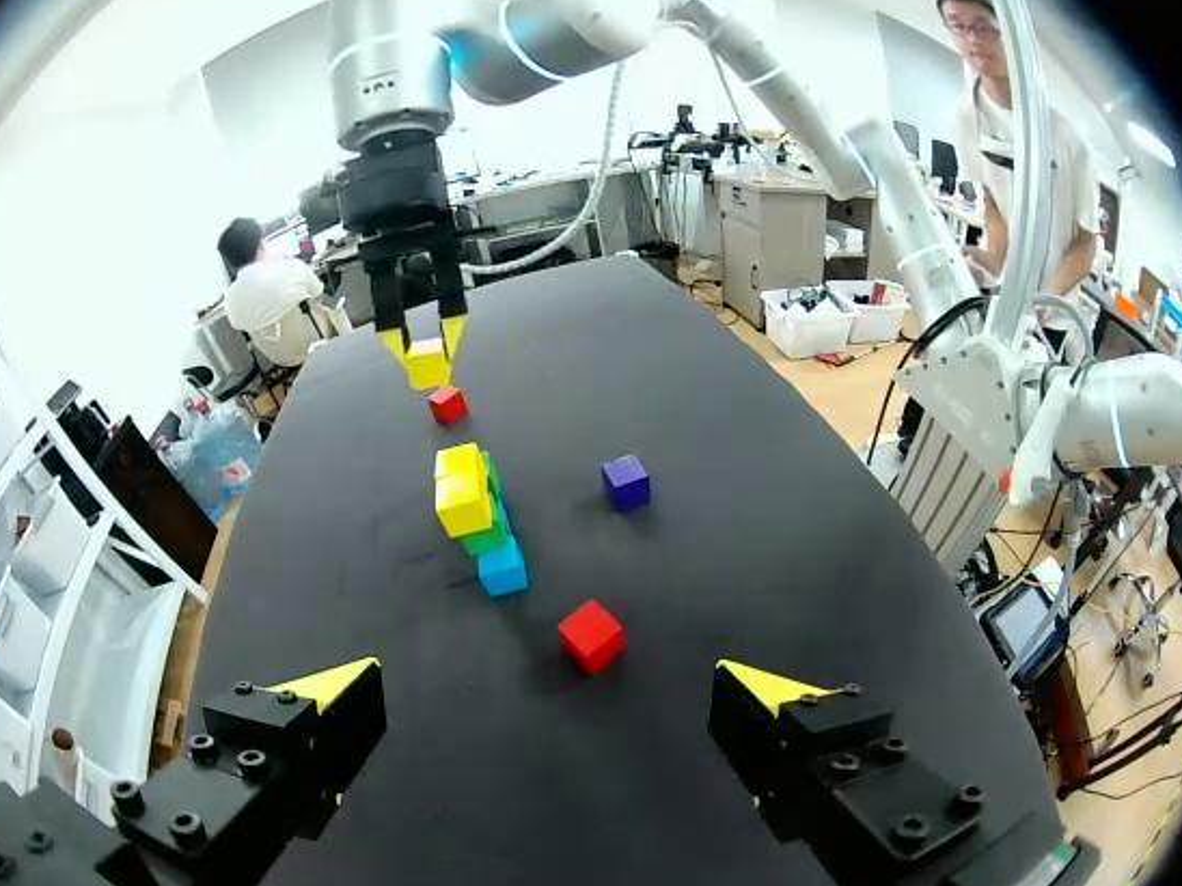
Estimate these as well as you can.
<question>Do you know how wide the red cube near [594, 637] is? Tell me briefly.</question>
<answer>The red cube near [594, 637] has a width of 3.9 centimeters.</answer>
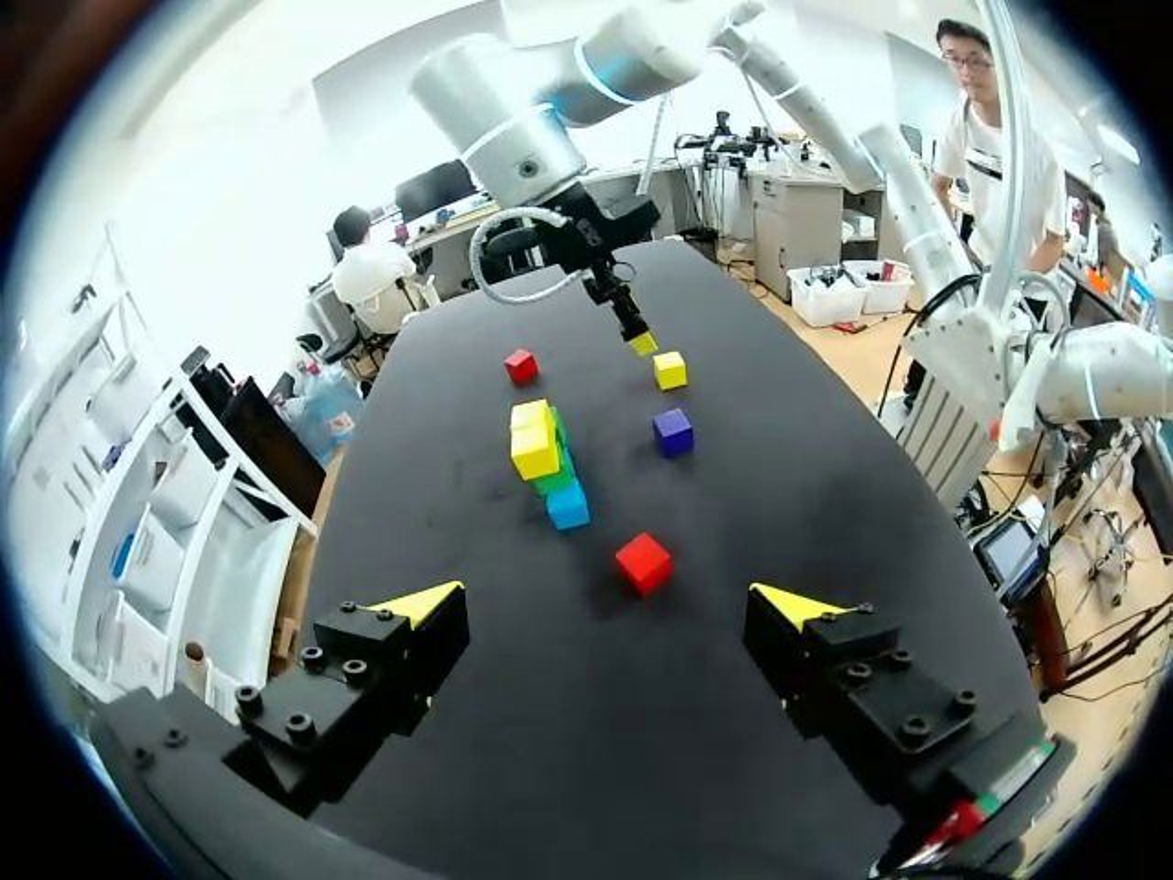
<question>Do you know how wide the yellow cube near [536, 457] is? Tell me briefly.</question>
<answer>The yellow cube near [536, 457] has a width of 3.5 centimeters.</answer>
